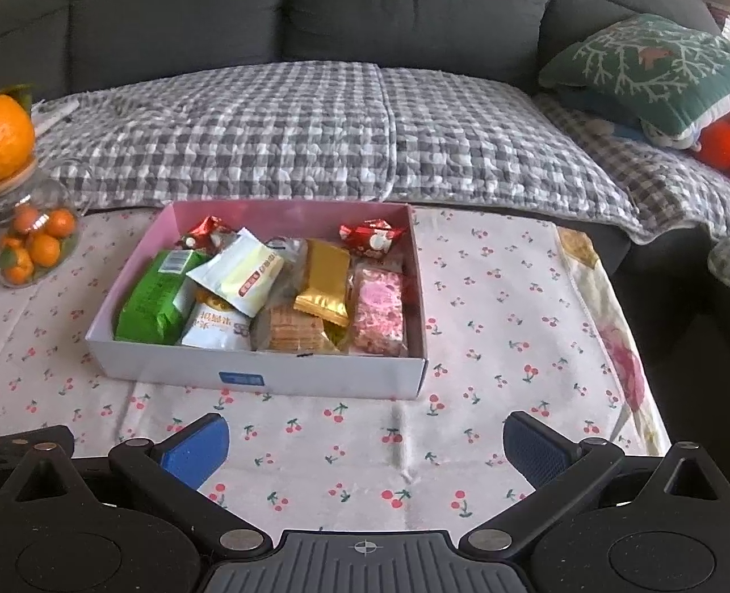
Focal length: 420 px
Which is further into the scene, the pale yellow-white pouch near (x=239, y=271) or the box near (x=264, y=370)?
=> the pale yellow-white pouch
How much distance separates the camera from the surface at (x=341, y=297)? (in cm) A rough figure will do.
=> 31 centimeters
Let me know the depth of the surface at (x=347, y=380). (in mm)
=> 282 millimeters
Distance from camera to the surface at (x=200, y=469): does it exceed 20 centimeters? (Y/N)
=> N
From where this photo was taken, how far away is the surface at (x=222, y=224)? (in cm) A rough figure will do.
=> 38 centimeters
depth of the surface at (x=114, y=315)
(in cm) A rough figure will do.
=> 30 centimeters
